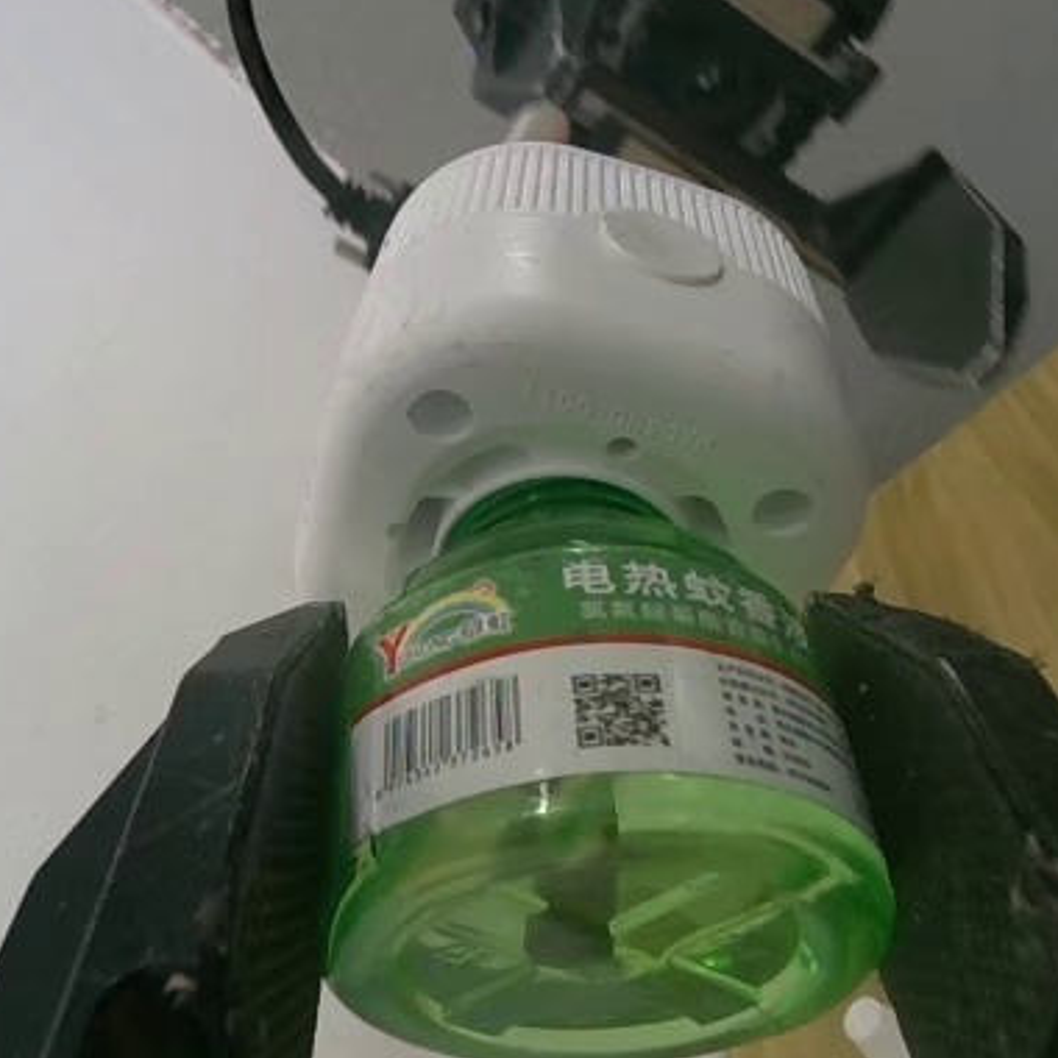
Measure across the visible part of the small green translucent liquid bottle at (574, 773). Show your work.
Physical size ≈ 3.6 cm
Edges: (347, 759), (855, 791)
Size in pixels = √((855 − 347)² + (791 − 759)²) = 509 px
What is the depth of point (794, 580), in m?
0.114
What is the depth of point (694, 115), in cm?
17.8
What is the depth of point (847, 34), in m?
0.184
